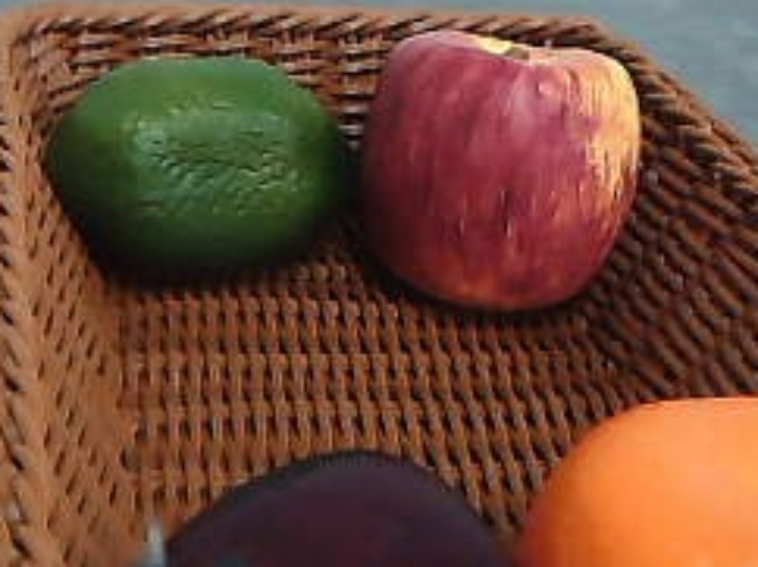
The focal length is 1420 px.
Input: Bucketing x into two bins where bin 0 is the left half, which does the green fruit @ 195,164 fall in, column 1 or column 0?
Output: Column 0.
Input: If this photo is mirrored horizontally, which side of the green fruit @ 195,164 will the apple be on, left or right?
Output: Left.
